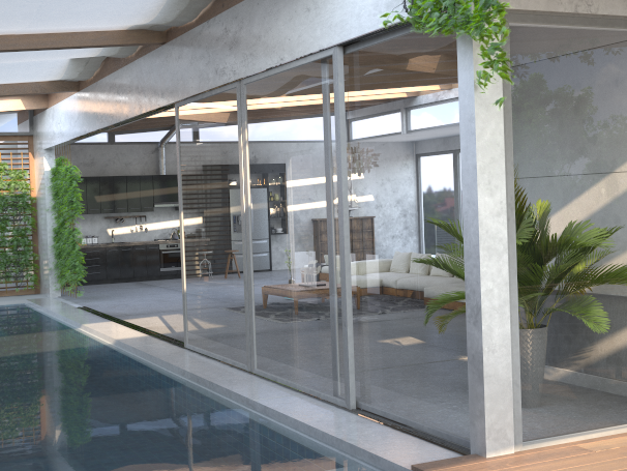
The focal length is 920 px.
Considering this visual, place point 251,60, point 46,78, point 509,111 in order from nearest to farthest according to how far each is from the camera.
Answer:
1. point 509,111
2. point 251,60
3. point 46,78

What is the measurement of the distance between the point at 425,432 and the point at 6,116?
1323 cm

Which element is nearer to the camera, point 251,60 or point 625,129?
point 625,129

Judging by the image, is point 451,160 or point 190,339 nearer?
point 451,160

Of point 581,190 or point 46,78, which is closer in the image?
point 581,190

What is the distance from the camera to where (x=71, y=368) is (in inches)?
372

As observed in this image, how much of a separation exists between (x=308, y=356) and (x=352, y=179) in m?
1.56

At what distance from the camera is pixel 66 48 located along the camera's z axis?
32.2 feet

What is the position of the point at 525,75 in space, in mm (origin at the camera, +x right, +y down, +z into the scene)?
(1282, -977, 5698)

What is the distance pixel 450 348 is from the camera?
5.95 m

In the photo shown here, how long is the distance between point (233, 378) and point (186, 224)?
7.35 ft

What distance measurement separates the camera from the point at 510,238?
5.61 meters

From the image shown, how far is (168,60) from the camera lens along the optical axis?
10.2 meters

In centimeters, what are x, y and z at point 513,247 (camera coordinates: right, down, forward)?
(119, 7, 562)

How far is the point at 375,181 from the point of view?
6.65 m

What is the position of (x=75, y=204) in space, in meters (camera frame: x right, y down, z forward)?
(-4.07, -0.53, 15.40)

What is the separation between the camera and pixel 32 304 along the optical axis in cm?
1581

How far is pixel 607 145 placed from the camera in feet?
19.7

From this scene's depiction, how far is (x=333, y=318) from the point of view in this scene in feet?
23.4

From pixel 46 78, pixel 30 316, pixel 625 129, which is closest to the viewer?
pixel 625 129

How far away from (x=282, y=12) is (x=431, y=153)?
229cm

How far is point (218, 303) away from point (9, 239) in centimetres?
932

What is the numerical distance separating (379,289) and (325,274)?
66 cm
